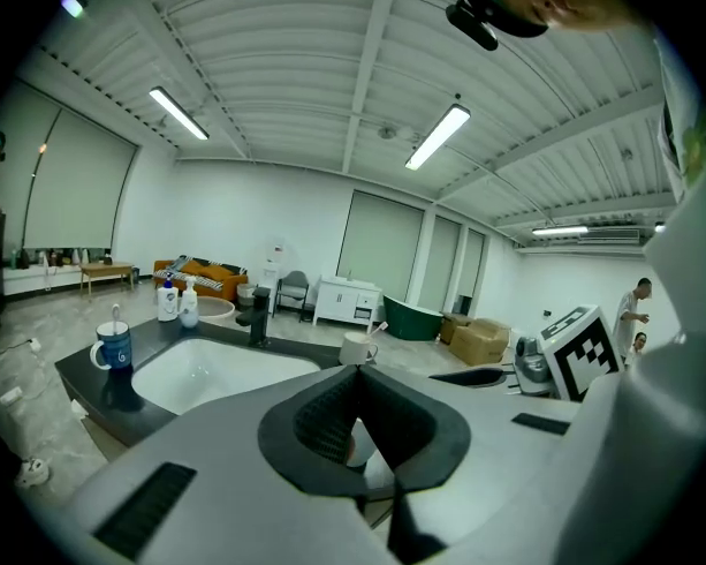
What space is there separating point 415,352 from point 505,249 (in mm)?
3991

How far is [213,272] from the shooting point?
2.65 meters

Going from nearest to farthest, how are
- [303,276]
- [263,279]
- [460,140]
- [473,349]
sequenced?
[460,140]
[473,349]
[263,279]
[303,276]

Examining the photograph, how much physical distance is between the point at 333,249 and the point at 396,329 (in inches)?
75.31

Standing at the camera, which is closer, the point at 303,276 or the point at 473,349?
the point at 473,349

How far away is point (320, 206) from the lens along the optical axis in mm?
3168

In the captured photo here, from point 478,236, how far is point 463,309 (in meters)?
1.99

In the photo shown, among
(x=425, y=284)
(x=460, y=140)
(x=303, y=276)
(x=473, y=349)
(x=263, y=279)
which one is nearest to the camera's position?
(x=460, y=140)

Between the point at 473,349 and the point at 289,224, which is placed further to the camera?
the point at 289,224

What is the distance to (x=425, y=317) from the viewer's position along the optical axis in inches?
119.14

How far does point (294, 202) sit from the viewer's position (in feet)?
10.12

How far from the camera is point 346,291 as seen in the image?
2.88 metres

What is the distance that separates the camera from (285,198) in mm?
3053

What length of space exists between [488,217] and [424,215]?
1728 millimetres

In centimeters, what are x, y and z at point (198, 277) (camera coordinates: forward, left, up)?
(245.2, 266.6, 8.7)

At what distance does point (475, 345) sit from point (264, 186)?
4687mm

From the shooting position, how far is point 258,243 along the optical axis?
121.10 inches

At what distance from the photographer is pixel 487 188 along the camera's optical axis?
8.022 ft

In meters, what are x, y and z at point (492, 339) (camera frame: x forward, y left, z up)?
(2.239, -2.187, -0.902)

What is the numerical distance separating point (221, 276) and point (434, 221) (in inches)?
176.12

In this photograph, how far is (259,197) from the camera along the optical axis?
2976 millimetres

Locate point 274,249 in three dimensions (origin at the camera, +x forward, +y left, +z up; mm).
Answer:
(2872, 1364, 572)

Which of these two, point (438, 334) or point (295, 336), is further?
point (438, 334)
